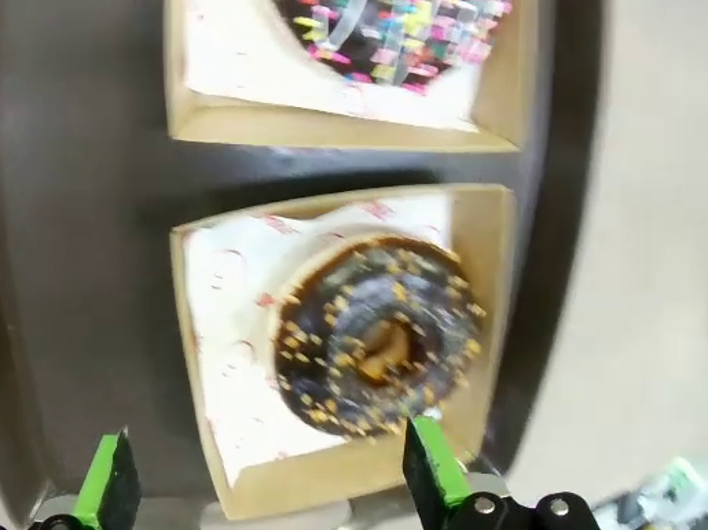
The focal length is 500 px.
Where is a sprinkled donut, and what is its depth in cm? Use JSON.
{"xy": [378, 30], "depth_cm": 14.7}
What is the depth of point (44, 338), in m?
0.205
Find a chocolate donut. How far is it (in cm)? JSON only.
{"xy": [375, 332], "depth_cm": 20.0}
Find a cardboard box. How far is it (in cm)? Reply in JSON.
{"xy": [358, 468], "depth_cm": 23.6}
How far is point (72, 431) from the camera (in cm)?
22.5
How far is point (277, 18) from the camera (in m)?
0.170
